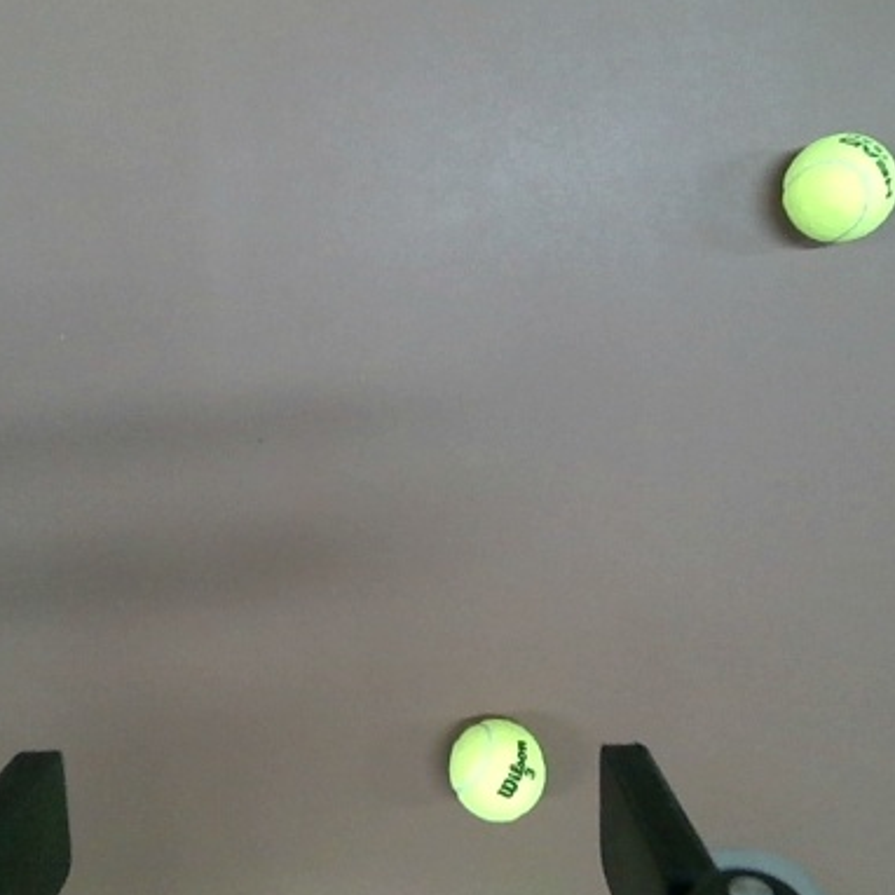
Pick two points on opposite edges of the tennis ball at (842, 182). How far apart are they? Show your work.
Real size ≈ 6.5 cm
Opposite edges: (842, 134), (842, 242)
Apparent size = 242 − 134 = 108 px
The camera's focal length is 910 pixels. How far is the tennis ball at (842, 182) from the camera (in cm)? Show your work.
Depth = focal length × real size / apparent size = 910 × 6.5 / 108 = 54.8 cm
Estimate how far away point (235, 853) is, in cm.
69.6
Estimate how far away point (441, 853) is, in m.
0.693
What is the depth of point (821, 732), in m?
0.668
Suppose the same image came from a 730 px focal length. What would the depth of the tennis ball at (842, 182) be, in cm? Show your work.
Depth = focal length × real size / apparent size = 730 × 6.5 / 108 = 43.9 cm
